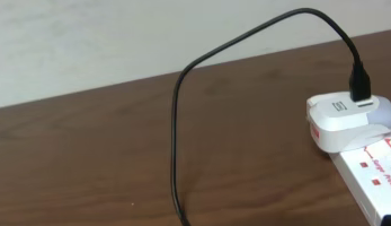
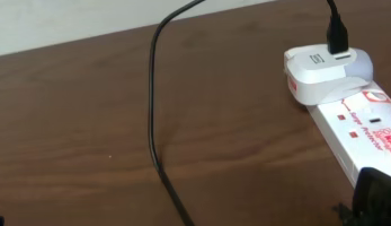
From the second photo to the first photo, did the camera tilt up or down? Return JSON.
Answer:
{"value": "up"}
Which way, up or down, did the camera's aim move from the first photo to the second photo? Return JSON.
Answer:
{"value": "down"}
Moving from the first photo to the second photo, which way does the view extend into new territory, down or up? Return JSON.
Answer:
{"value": "down"}
